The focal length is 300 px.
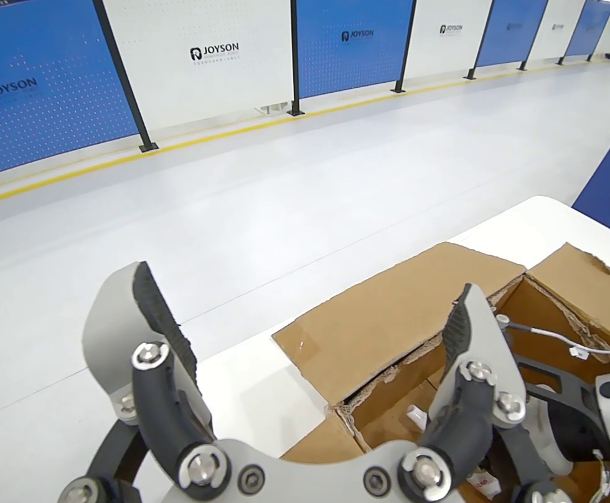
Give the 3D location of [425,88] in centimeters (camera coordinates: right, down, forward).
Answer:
(148.2, -201.2, 369.8)

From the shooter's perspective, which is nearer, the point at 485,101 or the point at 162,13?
the point at 162,13

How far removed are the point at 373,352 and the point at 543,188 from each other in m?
2.526

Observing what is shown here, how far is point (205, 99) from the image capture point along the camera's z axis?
98.23 inches

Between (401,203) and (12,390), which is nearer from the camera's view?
(12,390)

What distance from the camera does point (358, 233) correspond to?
1.708m

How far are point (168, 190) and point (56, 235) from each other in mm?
697

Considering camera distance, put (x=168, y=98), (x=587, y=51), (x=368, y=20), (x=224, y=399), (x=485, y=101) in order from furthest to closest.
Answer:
(x=587, y=51) > (x=485, y=101) > (x=368, y=20) > (x=168, y=98) > (x=224, y=399)

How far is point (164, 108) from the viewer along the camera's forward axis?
7.778ft

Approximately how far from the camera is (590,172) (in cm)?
228.0

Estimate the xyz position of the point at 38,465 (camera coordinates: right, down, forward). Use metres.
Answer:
(-0.876, 0.695, 0.866)

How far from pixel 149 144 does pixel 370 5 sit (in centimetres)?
241.7

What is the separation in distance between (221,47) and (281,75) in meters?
0.572

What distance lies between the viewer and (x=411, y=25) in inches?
126.74

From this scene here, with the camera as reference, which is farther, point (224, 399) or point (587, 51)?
point (587, 51)

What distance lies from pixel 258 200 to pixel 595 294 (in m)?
1.762

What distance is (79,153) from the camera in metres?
2.344

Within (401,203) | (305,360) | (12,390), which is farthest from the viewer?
(401,203)

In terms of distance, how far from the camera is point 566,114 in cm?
321.0

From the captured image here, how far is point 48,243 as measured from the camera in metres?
1.652

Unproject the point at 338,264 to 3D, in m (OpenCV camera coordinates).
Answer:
(0.171, 0.069, 1.527)

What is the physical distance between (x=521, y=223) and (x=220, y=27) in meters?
2.537

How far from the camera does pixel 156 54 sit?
84.94 inches
